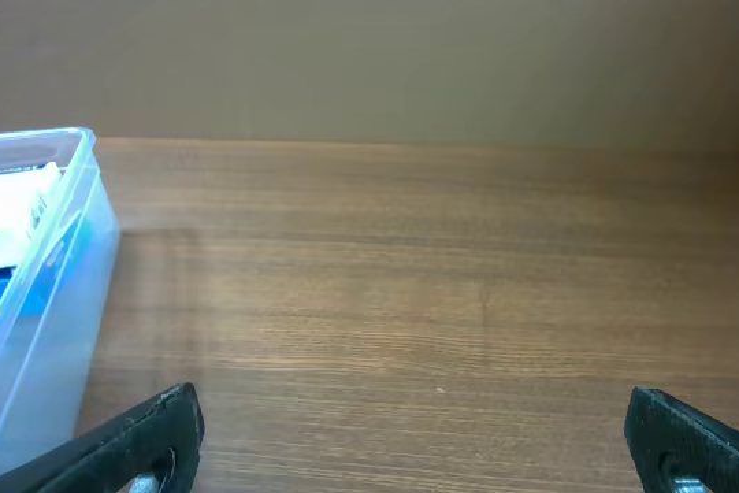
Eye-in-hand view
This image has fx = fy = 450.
Relative to the end effector, the container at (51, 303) falls on the left.
The container sits 254mm from the camera.
